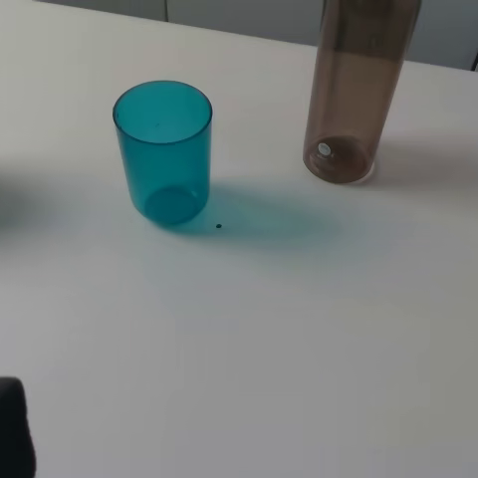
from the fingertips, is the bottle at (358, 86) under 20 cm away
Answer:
No
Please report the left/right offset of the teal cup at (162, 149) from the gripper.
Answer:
4.6 cm left
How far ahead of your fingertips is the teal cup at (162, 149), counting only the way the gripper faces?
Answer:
30.6 cm
